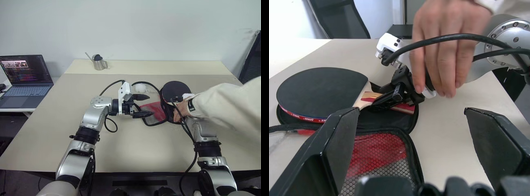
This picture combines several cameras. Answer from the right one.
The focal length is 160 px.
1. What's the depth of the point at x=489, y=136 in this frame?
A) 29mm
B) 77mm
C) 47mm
B
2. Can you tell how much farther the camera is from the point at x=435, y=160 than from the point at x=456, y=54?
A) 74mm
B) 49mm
B
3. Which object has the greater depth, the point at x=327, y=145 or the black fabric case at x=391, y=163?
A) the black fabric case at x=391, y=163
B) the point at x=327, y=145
A
